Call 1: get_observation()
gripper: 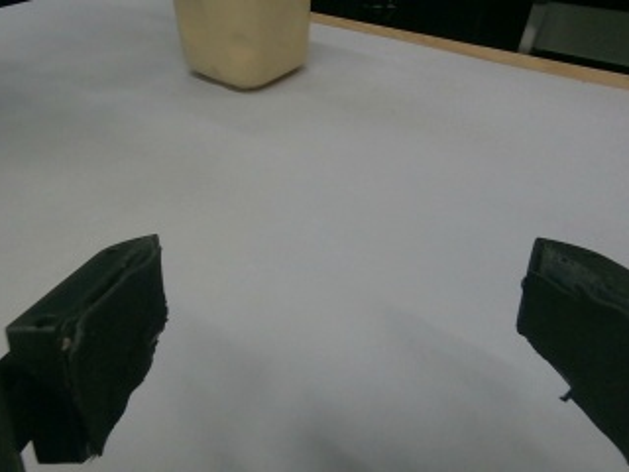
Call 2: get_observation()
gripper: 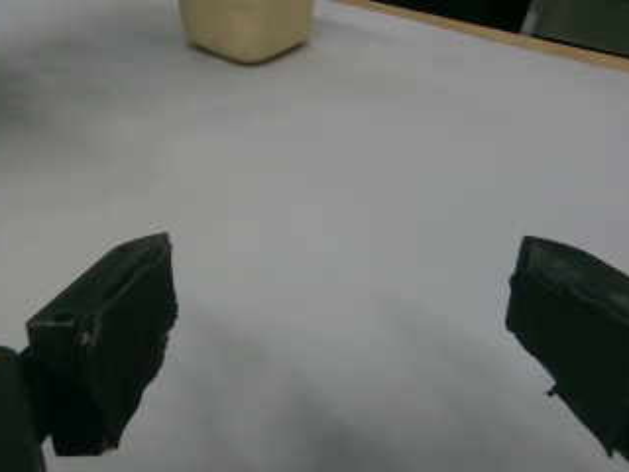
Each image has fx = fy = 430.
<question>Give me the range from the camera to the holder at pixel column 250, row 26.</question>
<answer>28.8 cm</answer>
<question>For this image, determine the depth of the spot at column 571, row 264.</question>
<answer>8.0 cm</answer>
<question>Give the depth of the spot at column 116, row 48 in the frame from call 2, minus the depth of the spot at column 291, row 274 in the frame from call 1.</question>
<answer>13.7 cm</answer>
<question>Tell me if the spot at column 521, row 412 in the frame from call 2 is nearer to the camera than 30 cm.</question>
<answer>yes</answer>
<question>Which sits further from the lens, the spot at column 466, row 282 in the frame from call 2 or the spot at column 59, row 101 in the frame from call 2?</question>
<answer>the spot at column 59, row 101 in the frame from call 2</answer>
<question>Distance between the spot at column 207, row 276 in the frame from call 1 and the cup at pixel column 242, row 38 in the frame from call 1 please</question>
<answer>18.7 cm</answer>
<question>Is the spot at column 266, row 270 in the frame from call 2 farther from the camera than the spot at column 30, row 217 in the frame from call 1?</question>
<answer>no</answer>
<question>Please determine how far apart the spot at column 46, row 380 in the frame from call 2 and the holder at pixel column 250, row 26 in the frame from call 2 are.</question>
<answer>27.9 cm</answer>
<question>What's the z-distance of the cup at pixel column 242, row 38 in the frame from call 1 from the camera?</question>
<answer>29.1 cm</answer>
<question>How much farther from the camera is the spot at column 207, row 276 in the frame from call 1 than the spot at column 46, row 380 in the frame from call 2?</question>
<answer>12.2 cm</answer>
